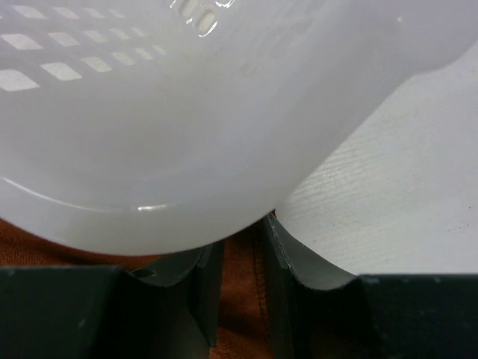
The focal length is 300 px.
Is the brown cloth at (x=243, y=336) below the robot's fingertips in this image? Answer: Yes.
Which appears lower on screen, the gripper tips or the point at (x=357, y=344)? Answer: In the photo, the point at (x=357, y=344) appears lower than the gripper tips.
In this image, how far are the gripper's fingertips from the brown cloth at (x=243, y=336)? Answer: Around 7.6cm to the brown cloth at (x=243, y=336).
